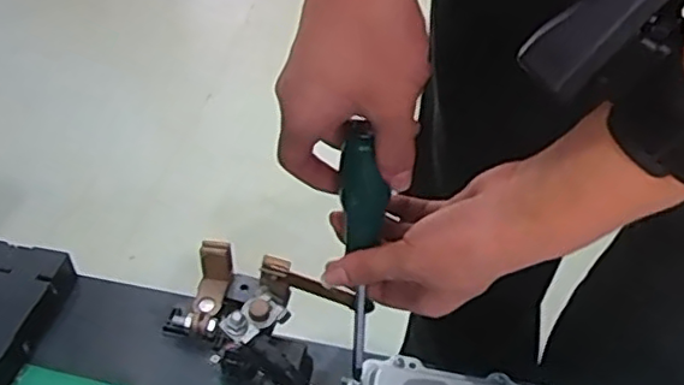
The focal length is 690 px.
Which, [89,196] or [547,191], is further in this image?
[89,196]

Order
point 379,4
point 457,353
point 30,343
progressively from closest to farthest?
point 379,4 → point 30,343 → point 457,353

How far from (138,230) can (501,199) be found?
0.879 meters

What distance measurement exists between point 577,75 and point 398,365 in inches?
10.09

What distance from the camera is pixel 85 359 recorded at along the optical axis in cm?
50.7

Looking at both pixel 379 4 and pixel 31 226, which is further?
pixel 31 226

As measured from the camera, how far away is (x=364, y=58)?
0.326 meters

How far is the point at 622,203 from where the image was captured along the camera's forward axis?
12.86 inches

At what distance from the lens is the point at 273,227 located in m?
1.102

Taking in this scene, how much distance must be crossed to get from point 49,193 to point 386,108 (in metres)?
0.999

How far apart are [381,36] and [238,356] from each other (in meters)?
0.263

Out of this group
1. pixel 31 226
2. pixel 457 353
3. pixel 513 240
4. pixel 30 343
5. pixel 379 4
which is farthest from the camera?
pixel 31 226

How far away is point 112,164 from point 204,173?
17.5 centimetres

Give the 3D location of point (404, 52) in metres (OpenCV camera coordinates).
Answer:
(0.027, -0.064, 0.330)

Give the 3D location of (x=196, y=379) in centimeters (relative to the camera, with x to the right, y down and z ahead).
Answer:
(-10.9, 14.1, 49.9)

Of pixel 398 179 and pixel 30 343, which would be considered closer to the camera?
pixel 398 179

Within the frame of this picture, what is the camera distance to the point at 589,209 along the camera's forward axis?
334 millimetres

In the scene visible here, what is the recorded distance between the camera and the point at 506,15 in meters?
0.424

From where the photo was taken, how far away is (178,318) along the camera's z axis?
519 millimetres

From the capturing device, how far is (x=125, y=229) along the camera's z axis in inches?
44.99

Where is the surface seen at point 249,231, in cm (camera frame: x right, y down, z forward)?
(-15.1, 6.4, 110.1)

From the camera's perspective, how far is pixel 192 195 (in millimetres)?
1219

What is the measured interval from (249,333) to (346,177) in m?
0.162
